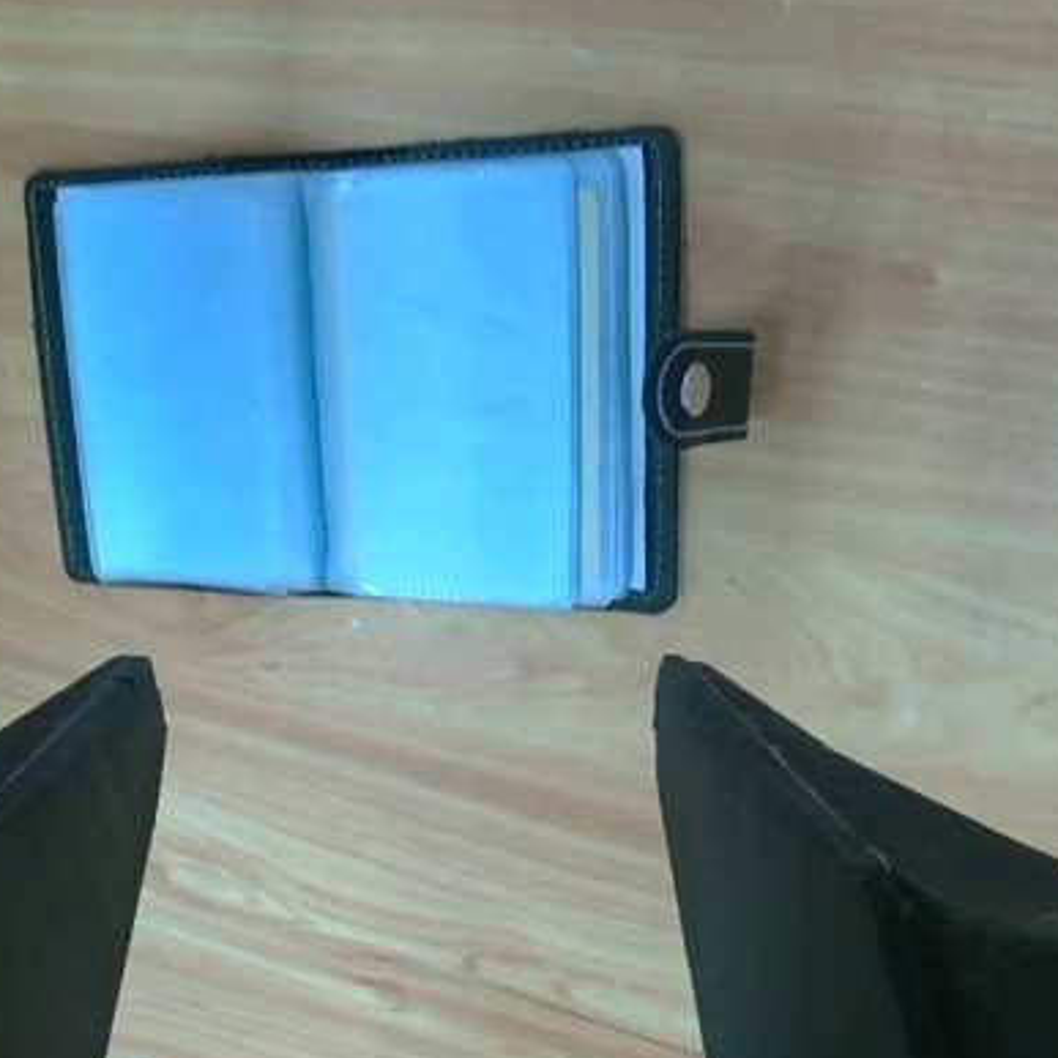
I want to know how far the card holder seen at (181,444) is from the camera. A rough figure will do. Answer in a sentence.
The camera is 28cm from the card holder seen at (181,444).
Would the card holder seen at (181,444) make it through a 6cm-wide passage?
no
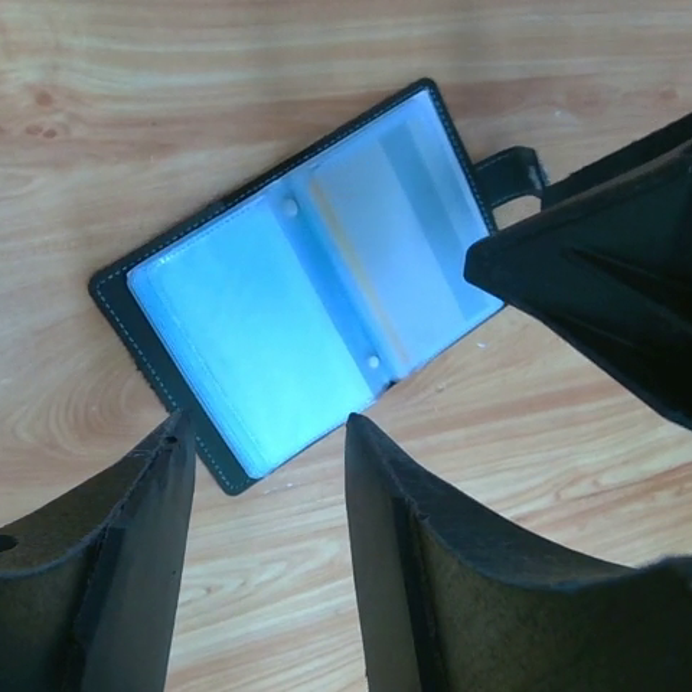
I want to know how far the card holder seen at (294,299) is from the camera. A rough figure will do. Answer in a sentence.
The camera is 24cm from the card holder seen at (294,299).
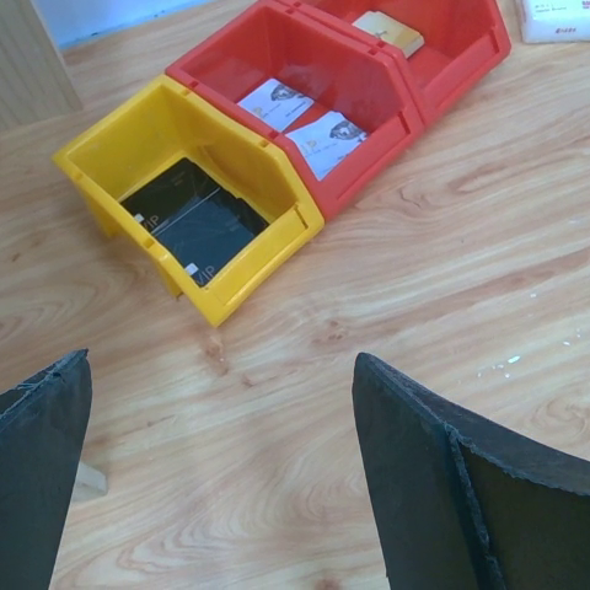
I want to know how far the tan credit card seen at (387,25) is from the camera. A rough figure will do. Answer in a sentence.
The camera is 51cm from the tan credit card seen at (387,25).
